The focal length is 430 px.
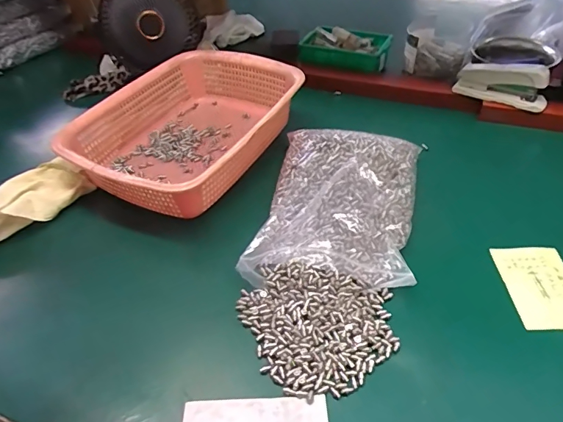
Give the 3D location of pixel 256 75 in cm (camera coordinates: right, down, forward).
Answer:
(-3.7, -20.4, 64.9)

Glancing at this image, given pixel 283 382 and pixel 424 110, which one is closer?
pixel 283 382

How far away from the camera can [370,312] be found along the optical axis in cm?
39.5

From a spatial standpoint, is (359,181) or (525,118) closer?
(359,181)

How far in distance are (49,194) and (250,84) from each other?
0.324 metres

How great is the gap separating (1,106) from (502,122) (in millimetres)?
872

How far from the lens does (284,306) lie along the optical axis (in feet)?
1.317

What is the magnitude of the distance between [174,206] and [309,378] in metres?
0.237

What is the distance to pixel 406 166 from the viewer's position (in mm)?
497

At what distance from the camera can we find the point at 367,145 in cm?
50.2

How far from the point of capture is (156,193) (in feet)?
1.512

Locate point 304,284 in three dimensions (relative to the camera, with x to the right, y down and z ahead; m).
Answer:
(0.022, 0.070, 0.416)

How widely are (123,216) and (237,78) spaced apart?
0.283m

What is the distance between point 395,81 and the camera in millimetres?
725

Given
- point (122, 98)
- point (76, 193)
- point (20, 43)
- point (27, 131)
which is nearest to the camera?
point (76, 193)

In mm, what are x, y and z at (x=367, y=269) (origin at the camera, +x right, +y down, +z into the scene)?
(85, 58, 428)

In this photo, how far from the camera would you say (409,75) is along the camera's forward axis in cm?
73.8

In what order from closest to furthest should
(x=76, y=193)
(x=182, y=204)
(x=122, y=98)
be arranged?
(x=182, y=204)
(x=76, y=193)
(x=122, y=98)

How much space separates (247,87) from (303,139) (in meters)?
0.187

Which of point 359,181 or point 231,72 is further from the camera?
point 231,72

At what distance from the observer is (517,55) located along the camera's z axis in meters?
0.694

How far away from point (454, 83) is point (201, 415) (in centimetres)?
60.0

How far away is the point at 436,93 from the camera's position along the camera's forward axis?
67.9 cm
